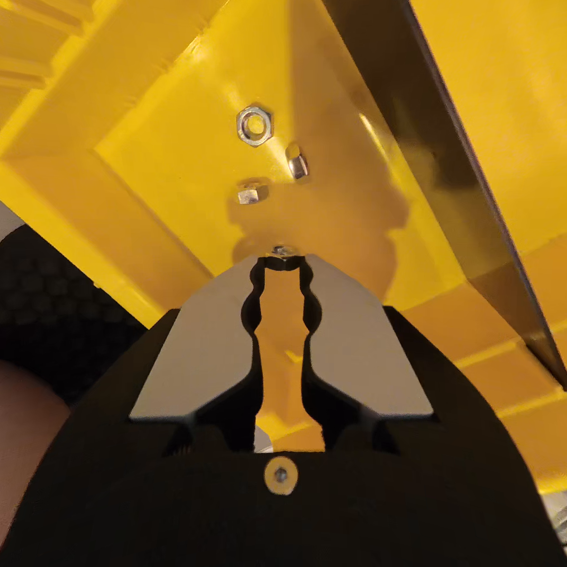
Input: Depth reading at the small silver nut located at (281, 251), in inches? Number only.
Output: 5.4
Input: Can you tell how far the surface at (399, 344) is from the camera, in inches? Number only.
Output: 3.2
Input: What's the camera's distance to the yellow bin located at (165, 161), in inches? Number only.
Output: 6.0
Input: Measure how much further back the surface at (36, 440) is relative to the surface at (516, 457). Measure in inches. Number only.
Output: 5.1
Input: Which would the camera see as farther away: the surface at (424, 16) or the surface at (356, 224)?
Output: surface at (356, 224)
